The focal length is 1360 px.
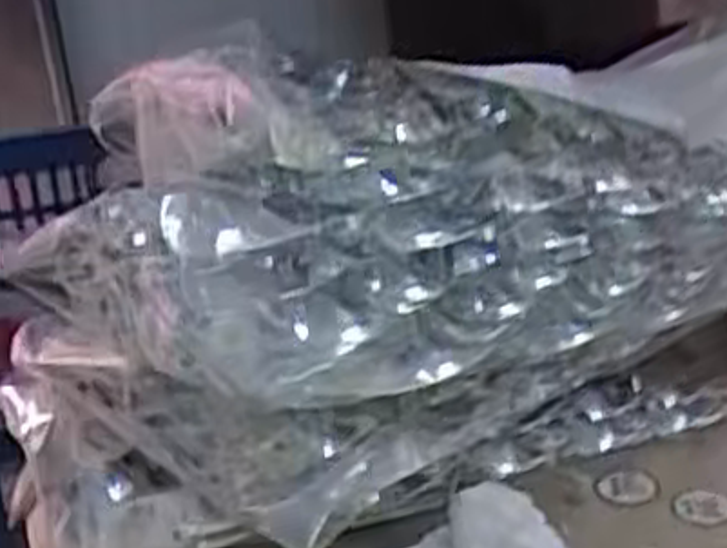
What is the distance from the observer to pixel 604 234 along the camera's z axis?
1.980ft

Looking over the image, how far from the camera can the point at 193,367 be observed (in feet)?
1.65

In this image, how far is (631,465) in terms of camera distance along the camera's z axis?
1.983ft

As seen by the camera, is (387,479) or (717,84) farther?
(717,84)

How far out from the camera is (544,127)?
0.61 meters

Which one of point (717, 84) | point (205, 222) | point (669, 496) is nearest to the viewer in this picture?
point (205, 222)

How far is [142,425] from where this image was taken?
1.795 ft

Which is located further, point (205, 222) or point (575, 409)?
point (575, 409)

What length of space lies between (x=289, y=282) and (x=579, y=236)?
0.15 m

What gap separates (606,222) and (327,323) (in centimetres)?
16.4

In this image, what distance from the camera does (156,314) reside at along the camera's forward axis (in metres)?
0.51

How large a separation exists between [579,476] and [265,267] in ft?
0.59

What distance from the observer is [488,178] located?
568 mm

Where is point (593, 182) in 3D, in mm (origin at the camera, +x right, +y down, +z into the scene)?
(99, -39, 591)

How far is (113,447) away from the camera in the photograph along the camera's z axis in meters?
0.55

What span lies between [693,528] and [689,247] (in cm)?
13.1

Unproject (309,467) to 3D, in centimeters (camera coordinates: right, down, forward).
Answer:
(-2.1, 7.4, 51.8)

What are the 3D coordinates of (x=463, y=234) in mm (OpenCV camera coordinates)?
(41, -16, 564)

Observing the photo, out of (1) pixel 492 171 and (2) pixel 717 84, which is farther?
(2) pixel 717 84

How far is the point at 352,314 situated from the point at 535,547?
109mm

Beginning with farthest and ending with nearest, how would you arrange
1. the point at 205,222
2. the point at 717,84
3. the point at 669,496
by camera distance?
the point at 717,84 > the point at 669,496 > the point at 205,222

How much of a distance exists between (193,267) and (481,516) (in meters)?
0.15

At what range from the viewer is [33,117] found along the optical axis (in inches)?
93.40
